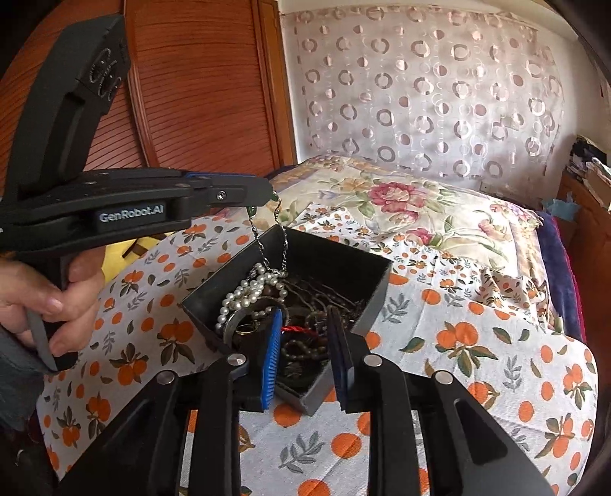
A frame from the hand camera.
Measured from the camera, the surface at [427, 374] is 15.4 cm away.
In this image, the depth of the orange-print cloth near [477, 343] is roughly 16.1 cm.
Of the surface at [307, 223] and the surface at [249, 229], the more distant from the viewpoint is the surface at [307, 223].
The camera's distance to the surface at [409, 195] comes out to 95.4 cm.
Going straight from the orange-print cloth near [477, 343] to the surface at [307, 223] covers 68.2 cm.
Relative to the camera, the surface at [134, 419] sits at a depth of 4.3 cm.
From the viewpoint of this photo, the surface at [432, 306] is 20.3 cm away.
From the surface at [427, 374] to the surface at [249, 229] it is 30.2 cm.
